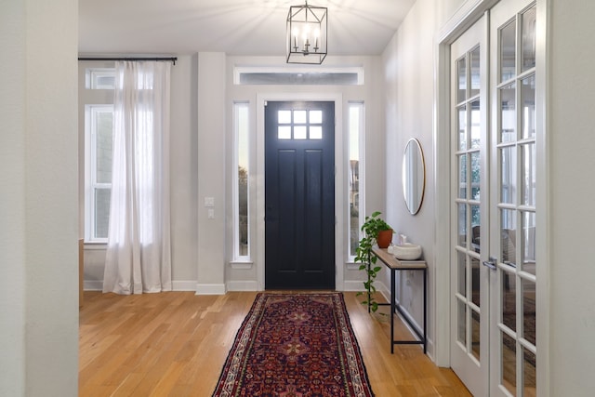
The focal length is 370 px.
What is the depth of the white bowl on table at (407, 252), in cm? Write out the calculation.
Endpoints: (392, 251), (422, 251)
Actual size ≈ 24.7 cm
Size in pixels = 422 - 392 = 30 px
Distance from the camera = focal length · actual size / size in pixels = 370 · 24.7 / 30 = 304.6 cm
